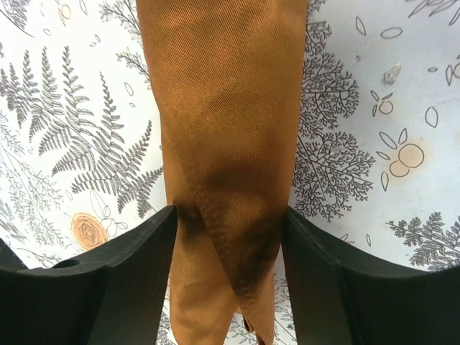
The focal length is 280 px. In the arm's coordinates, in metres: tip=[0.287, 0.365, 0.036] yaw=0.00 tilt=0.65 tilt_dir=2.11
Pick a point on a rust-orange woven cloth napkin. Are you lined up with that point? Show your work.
Rust-orange woven cloth napkin: pixel (224, 57)
Where the gripper would land if lowered straight down: (227, 211)
Error right in the image ≈ 0.005 m
Error up in the image ≈ 0.074 m
Image right, in the arm's axes = (cos(yaw), sin(yaw)) = (cos(0.00), sin(0.00)) = (1.000, 0.000)
Image up, in the arm's axes = (-sin(yaw), cos(yaw)) = (0.000, 1.000)
Move = error right × image right + error up × image up = 0.005 × (1.000, 0.000) + 0.074 × (0.000, 1.000) = (0.005, 0.074) m
New position = tip + move = (0.287, 0.365) + (0.005, 0.074) = (0.292, 0.439) m
Distance to move = √(0.005² + 0.074²) = 0.074 m
Lined up (within 0.02 m)? 0.074 ≥ 0.02, so no
